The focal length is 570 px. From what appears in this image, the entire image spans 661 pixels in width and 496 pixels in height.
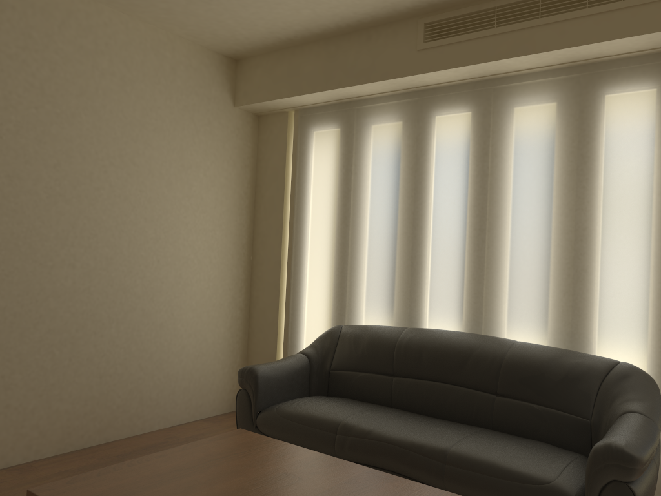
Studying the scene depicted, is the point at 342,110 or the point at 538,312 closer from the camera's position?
the point at 538,312

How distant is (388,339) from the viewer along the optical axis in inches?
148

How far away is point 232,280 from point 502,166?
7.96 ft

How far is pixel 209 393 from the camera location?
15.5ft

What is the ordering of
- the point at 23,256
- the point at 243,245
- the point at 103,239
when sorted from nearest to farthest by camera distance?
the point at 23,256 → the point at 103,239 → the point at 243,245

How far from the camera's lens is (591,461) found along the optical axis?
238 cm

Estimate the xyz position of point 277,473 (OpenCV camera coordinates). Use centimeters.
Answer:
(-21, 90, 228)

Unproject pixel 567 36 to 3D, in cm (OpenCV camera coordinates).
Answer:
(134, -120, 324)

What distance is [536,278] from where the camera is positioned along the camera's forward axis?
356 cm

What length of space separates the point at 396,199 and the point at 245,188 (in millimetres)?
1476

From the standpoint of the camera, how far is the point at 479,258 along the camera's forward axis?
3789 millimetres

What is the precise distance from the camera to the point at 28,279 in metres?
3.53

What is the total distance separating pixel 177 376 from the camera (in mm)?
4464

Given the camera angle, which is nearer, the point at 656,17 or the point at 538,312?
the point at 656,17

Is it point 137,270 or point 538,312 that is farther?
point 137,270

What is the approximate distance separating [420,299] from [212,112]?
89.2 inches

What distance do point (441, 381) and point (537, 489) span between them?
1023 millimetres

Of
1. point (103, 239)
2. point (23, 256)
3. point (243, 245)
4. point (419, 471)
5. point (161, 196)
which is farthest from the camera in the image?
point (243, 245)

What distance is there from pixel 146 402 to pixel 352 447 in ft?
6.20

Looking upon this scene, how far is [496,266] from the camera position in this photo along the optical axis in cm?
372

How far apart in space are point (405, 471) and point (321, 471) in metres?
0.72

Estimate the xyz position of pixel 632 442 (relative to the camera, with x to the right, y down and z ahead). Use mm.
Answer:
(1270, 815, 2404)

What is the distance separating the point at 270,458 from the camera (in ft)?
8.03
